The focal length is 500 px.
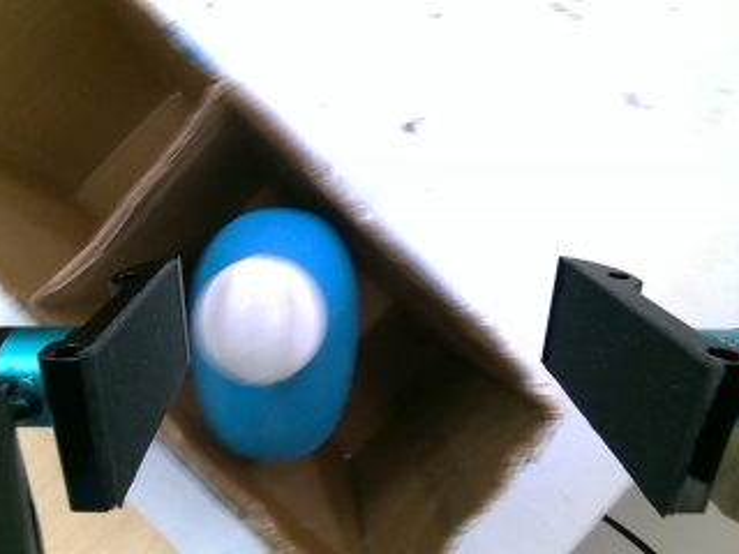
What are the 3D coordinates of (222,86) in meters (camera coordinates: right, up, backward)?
(-0.045, 0.059, -0.150)

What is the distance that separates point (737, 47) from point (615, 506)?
0.304 metres

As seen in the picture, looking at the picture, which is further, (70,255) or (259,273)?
(70,255)

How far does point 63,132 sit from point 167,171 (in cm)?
15.2

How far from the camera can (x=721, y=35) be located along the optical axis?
13.46 inches

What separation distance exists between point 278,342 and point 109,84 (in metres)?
0.214

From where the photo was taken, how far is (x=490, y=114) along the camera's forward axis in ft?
1.088

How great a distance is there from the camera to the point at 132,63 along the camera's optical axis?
0.860 feet

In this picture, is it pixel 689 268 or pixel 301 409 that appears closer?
pixel 301 409

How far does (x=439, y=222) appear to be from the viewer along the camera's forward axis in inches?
12.91

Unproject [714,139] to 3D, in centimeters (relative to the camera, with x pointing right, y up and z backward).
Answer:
(22.0, 8.8, -34.0)

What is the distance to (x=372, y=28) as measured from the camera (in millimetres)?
328

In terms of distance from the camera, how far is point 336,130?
325mm

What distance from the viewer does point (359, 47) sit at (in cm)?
32.8

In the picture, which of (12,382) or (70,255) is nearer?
(12,382)

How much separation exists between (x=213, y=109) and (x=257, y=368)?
83 mm

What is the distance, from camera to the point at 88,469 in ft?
0.223

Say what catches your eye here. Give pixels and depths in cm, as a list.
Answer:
- white cap [259, 319]: 12.7 cm
